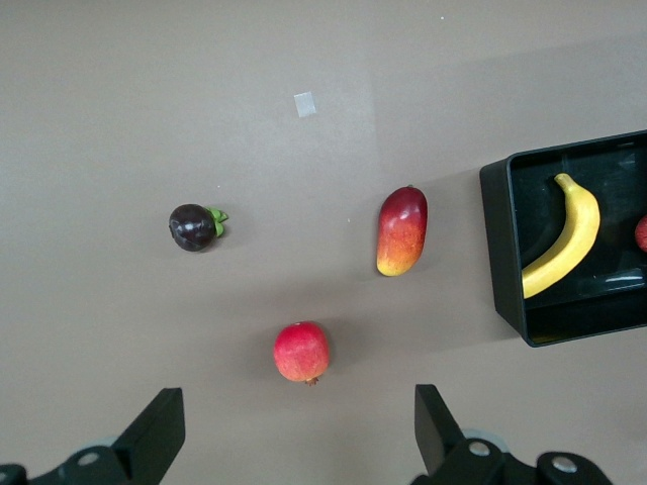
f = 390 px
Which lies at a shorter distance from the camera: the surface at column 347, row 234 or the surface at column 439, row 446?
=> surface at column 439, row 446
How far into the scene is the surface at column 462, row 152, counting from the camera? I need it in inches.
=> 21.4
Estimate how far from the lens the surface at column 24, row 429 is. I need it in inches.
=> 22.8
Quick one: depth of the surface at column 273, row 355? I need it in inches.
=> 22.7
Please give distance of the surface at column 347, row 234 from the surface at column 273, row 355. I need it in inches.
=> 8.2
